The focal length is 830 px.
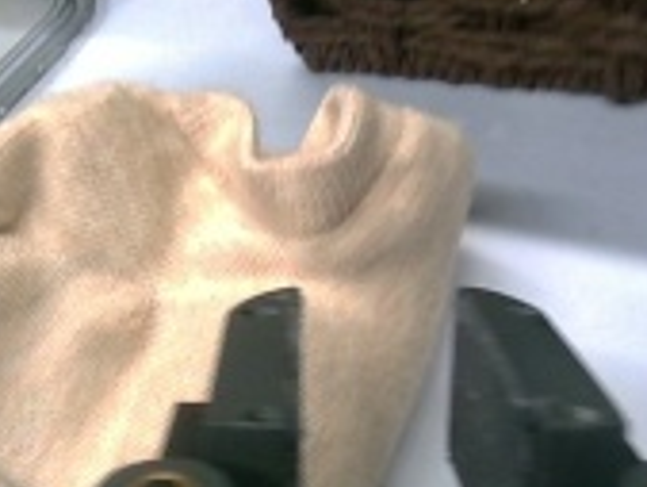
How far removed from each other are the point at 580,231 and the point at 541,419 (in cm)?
9.4

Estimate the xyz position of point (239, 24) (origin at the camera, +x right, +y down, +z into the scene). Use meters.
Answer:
(-0.024, -0.062, 0.244)

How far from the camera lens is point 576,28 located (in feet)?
0.562

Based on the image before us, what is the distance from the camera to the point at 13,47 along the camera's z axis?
0.262 meters

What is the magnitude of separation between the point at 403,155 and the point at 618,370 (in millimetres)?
56

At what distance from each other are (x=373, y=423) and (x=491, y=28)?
0.108 metres

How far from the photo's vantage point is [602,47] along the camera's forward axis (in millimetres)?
169

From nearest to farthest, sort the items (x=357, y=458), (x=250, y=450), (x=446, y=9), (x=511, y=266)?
1. (x=250, y=450)
2. (x=357, y=458)
3. (x=511, y=266)
4. (x=446, y=9)

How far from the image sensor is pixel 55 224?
0.126 metres

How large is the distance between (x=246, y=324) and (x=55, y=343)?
4.3 cm

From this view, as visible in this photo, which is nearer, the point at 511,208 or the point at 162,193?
the point at 162,193

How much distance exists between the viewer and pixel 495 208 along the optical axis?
168 mm

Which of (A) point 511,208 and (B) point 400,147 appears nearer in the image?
(B) point 400,147

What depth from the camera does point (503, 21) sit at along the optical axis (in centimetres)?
17.9

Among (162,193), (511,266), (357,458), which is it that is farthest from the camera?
(511,266)

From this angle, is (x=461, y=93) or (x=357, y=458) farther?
(x=461, y=93)

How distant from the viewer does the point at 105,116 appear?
126 millimetres

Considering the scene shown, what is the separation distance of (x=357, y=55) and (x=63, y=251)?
105mm

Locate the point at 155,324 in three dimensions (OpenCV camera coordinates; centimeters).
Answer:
(-2.4, 1.2, 11.8)

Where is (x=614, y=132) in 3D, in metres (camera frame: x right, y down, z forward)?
(0.060, -0.023, 0.174)

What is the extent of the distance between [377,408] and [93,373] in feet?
0.135

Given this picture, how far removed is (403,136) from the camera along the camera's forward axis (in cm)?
11.3

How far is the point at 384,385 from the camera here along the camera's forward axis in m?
0.103
